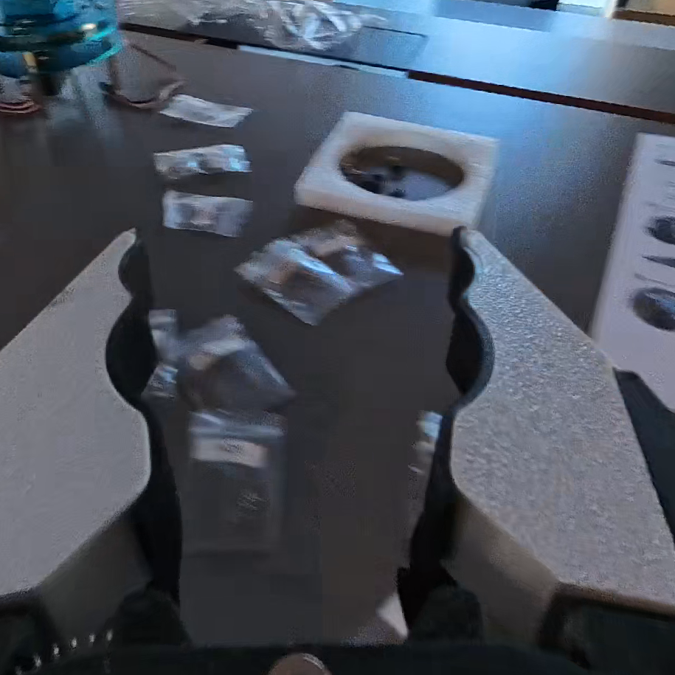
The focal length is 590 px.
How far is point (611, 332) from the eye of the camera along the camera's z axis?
12.84 inches

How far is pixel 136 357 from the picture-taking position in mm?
101

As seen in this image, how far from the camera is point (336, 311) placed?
0.33 m

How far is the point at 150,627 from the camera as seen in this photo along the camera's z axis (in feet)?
0.20

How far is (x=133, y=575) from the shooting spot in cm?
7.3

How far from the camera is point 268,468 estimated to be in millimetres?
261

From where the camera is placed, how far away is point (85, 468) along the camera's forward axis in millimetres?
75

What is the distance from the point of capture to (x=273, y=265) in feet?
1.14
